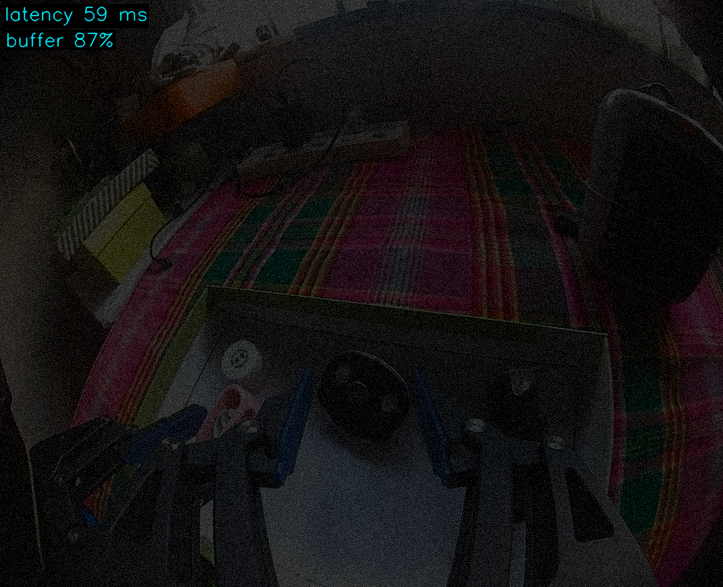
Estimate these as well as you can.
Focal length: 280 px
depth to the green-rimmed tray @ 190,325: 6.5 in
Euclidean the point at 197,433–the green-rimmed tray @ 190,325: 2.9 in
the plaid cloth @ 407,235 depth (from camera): 8.2 in
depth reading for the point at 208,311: 7.1 in
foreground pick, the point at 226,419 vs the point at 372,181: the point at 226,419
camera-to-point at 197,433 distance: 5.1 in
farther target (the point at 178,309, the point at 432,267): the point at 178,309
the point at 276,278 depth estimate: 8.4 in
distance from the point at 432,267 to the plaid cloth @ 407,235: 1.6 in
